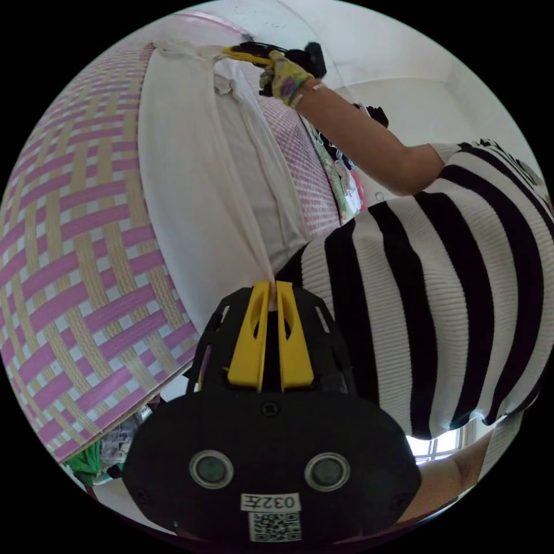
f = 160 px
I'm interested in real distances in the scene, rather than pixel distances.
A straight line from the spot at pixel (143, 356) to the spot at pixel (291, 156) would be 65cm long.
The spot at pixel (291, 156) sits 47cm from the camera.
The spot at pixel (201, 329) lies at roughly 18cm from the camera.
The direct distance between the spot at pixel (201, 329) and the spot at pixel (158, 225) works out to 13cm.
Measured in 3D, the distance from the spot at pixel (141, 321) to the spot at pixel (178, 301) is 5cm.
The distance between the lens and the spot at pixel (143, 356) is 12cm.
